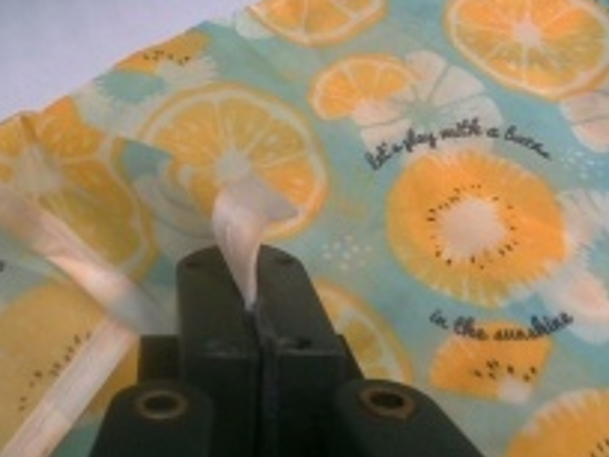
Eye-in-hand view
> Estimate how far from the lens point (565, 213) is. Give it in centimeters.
18.8 cm
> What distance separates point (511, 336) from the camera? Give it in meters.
0.165 m
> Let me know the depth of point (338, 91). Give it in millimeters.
202 mm
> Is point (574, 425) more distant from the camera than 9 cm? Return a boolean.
true
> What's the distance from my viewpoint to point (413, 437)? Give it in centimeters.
7.0 cm
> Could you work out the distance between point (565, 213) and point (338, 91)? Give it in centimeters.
7.0 cm
